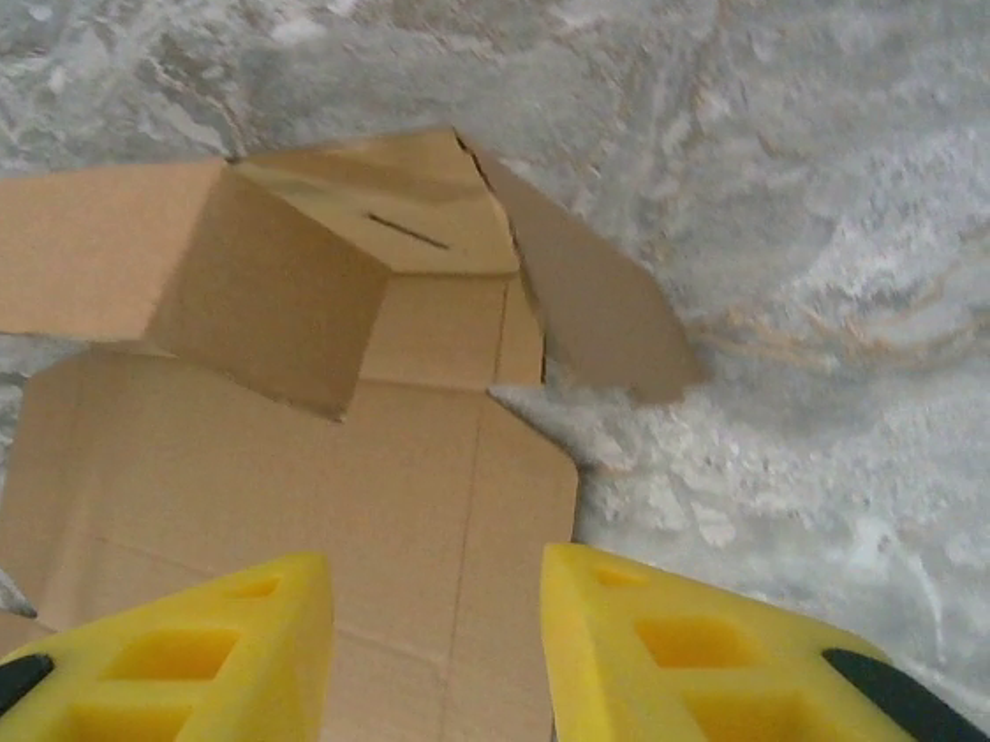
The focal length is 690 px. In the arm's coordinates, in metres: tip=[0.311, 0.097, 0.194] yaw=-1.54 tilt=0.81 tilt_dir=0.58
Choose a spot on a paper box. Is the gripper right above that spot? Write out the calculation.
Paper box: at (303, 478)
Spot straight below the gripper: (678, 512)
Gap right in the picture: about -0.173 m
Gap up in the picture: about 0.015 m
Picture right, in the arm's axes = (cos(yaw), sin(yaw)) = (cos(-1.54), sin(-1.54)) = (0.031, -1.000)
Picture up, in the arm's axes = (-sin(yaw), cos(yaw)) = (1.000, 0.031)
Move = gap right * picture right + gap up * picture up = -0.173 * (0.031, -1.000) + 0.015 * (1.000, 0.031) = (0.010, 0.173) m
Goal = tip + move = (0.311, 0.097) + (0.010, 0.173) = (0.321, 0.270) m
Length of the move = sqrt(0.010^2 + 0.173^2) = 0.173 m
Lined up (within 0.02 m)? 0.173 >= 0.02, so no
